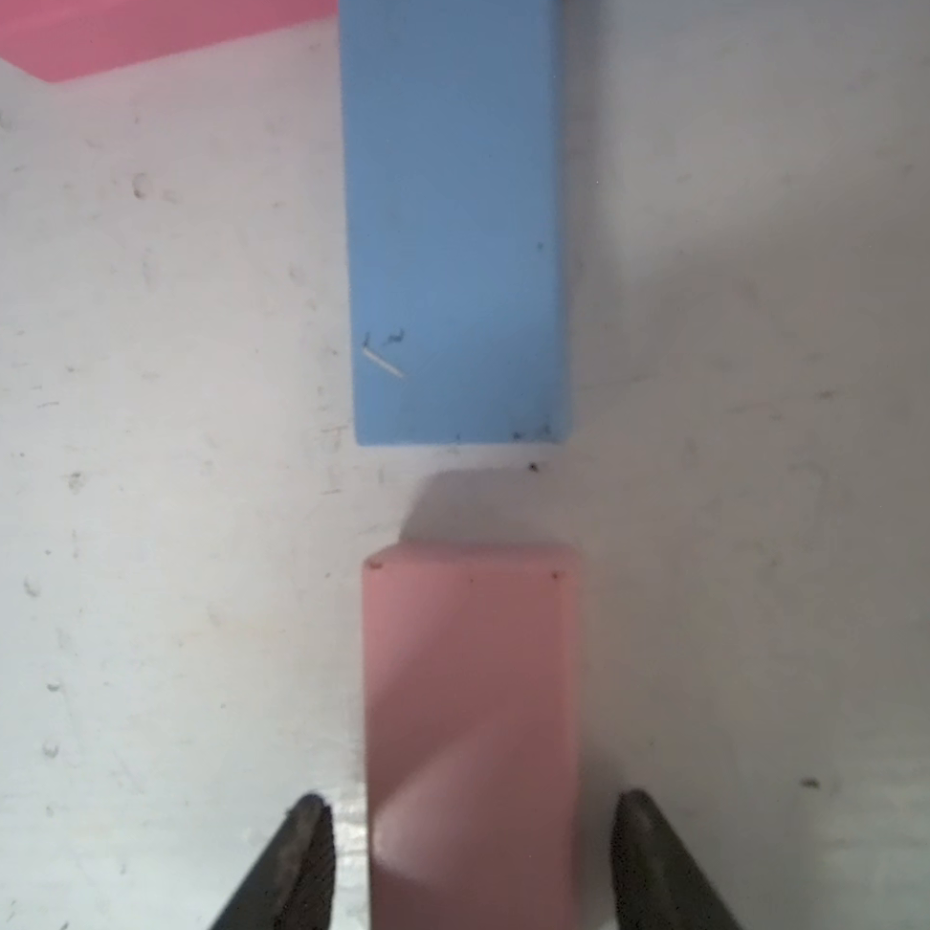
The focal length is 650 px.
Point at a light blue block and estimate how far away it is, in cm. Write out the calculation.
Pixel: (449, 11)
Opposite edges: (346, 188), (558, 181)
Size in the image = √((558 - 346)² + (188 - 181)²) = 212 px
Physical size ≈ 2.8 cm
Depth = focal length × physical size / size in the image = 650 × 2.8 / 212 = 8.6 cm
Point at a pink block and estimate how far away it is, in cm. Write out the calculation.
Pixel: (468, 928)
Opposite edges: (367, 787), (578, 788)
Size in the image = √((578 - 367)² + (788 - 787)²) = 211 px
Physical size ≈ 2.7 cm
Depth = focal length × physical size / size in the image = 650 × 2.7 / 211 = 8.3 cm
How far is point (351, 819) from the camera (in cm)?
10.9
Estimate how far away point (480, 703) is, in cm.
8.1
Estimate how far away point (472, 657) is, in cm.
8.1
